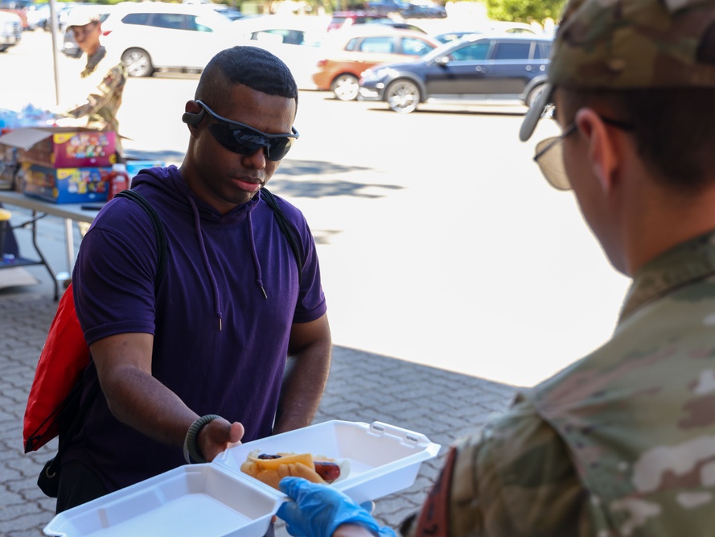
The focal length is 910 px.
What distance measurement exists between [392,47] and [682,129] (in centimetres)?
2269

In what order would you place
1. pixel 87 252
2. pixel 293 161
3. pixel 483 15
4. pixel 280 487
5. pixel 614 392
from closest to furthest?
pixel 614 392 → pixel 280 487 → pixel 87 252 → pixel 293 161 → pixel 483 15

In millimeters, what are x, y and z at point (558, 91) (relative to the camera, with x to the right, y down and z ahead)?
(260, -229, 1180)

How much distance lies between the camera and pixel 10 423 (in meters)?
5.35

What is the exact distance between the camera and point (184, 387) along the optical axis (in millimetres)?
2421

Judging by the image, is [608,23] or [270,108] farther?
[270,108]

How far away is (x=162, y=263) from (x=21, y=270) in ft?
21.8

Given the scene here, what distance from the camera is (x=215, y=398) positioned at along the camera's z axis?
246 centimetres

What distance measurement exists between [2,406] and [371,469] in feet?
13.2

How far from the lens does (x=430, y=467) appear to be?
4.91 meters

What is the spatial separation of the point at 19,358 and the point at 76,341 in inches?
170

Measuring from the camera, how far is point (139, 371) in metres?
2.26

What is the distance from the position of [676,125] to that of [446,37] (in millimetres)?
26390

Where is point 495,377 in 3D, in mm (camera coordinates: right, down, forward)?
(925, 732, 6100)

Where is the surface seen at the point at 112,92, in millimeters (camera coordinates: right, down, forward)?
(-2167, -1556, 8075)

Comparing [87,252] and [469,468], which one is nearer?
[469,468]

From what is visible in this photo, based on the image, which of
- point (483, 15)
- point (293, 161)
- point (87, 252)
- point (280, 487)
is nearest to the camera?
point (280, 487)

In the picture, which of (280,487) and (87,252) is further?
(87,252)

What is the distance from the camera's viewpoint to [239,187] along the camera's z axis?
2.54 meters

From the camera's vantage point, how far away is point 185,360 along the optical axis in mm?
2411

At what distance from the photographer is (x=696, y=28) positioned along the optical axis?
1.04 m

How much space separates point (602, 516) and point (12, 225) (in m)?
10.1

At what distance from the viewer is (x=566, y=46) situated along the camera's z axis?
3.73ft
